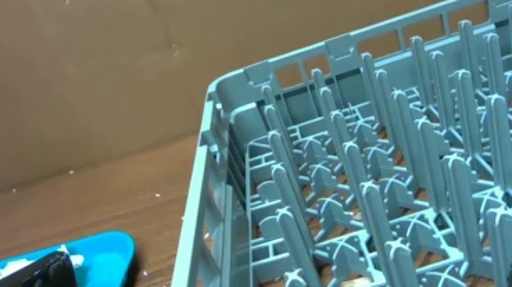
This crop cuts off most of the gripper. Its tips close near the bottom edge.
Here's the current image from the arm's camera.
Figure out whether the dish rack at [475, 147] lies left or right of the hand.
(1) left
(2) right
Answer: 2
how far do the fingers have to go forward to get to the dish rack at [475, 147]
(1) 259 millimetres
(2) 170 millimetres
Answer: 1
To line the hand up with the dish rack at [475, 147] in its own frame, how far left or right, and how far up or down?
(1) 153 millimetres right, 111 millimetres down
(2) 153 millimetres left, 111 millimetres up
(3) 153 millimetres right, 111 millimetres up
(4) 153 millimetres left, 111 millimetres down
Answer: 1
